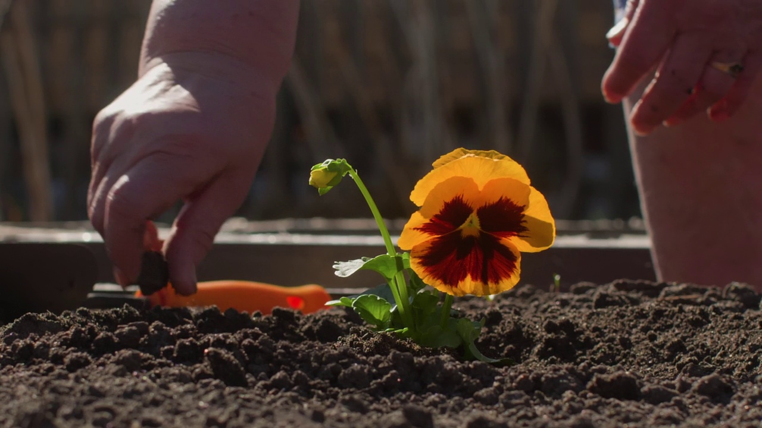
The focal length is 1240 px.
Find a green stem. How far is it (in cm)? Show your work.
Location: (390, 249)
Edge pixels: (350, 167), (413, 328)
Size in pixels = √((413 - 350)² + (328 - 167)²) = 173 px
True size ≈ 8.9 cm
Depth = focal length · true size / size in pixels = 1240 · 8.9 / 173 = 63.8 cm
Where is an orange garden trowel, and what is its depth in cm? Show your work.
Location: (225, 292)
Edge pixels: (138, 282), (330, 299)
Size in pixels = √((330 - 138)² + (299 - 282)²) = 193 px
True size ≈ 12.4 cm
Depth = focal length · true size / size in pixels = 1240 · 12.4 / 193 = 79.7 cm
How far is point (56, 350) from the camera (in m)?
0.582
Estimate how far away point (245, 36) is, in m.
0.724
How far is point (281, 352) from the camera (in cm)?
59.0
